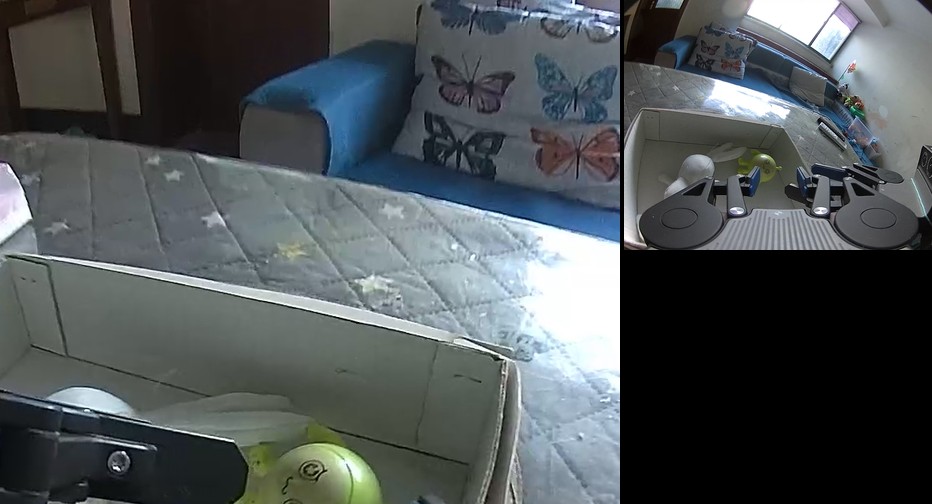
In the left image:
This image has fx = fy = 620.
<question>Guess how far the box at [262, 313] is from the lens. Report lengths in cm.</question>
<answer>About 28.7 centimetres.</answer>
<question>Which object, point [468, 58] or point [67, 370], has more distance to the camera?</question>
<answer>Point [468, 58].</answer>
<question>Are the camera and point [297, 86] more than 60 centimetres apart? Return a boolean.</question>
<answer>True</answer>
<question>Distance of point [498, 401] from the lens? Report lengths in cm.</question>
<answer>About 23.9 centimetres.</answer>
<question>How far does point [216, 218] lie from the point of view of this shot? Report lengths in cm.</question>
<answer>About 52.1 centimetres.</answer>
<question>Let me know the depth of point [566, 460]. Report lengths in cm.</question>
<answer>About 28.8 centimetres.</answer>
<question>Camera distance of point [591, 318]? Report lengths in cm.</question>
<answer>About 39.9 centimetres.</answer>
